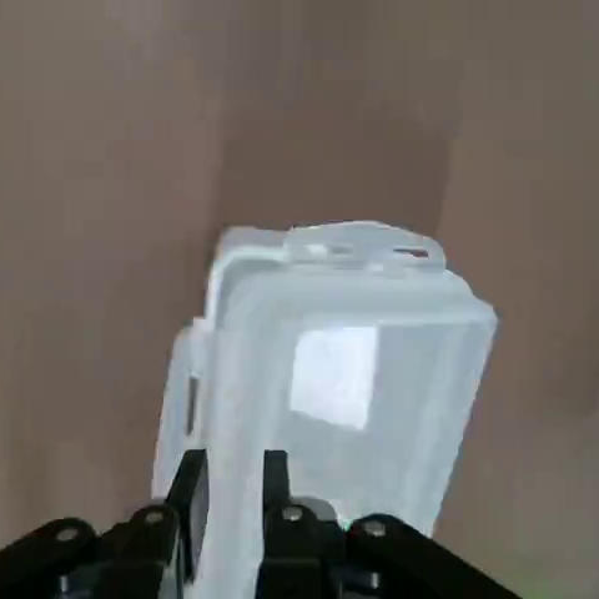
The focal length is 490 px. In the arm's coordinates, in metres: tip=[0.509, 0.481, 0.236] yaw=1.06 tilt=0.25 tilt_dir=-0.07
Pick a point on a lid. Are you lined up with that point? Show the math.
Lid: at (336, 352)
Spot straight below the gripper: (228, 358)
Error right in the picture ≈ 0.087 m
Error up in the picture ≈ -0.061 m
Picture right, in the arm's axes = (cos(yaw), sin(yaw)) = (cos(1.06), sin(1.06)) = (0.489, 0.872)
Picture up, in the arm's axes = (-sin(yaw), cos(yaw)) = (-0.872, 0.489)
Move = error right · picture right + error up · picture up = 0.087 · (0.489, 0.872) + (-0.061) · (-0.872, 0.489) = (0.096, 0.046) m
New position = tip + move = (0.509, 0.481) + (0.096, 0.046) = (0.605, 0.527) m
Distance to move = √(0.096² + 0.046²) = 0.106 m
Lined up (within 0.02 m)? 0.106 ≥ 0.02, so no
